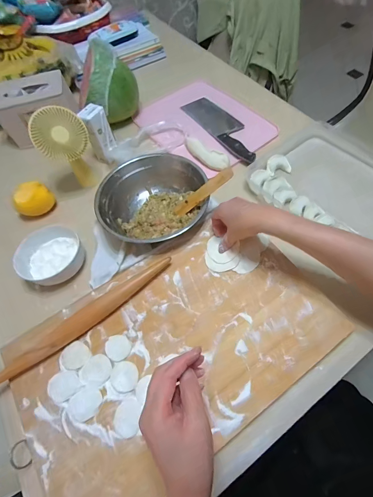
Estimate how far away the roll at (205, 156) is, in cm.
63.2
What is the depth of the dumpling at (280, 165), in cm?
61.0
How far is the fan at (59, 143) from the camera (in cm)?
55.1
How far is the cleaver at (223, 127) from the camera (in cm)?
68.0
